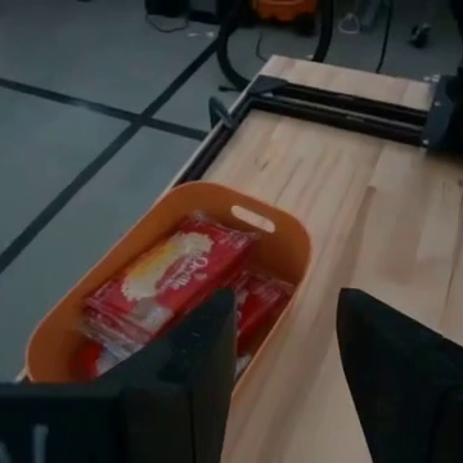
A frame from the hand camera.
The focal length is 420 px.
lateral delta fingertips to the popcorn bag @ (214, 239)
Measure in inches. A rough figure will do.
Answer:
2 in to the left to line up with the popcorn bag @ (214, 239).
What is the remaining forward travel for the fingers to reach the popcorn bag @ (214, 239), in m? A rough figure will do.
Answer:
Roughly 0.33 m ahead of the tips.
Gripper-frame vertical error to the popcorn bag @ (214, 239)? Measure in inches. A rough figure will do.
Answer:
The up/down move of the end effector in its own frame that lines it up with the popcorn bag @ (214, 239) is 4 in down.
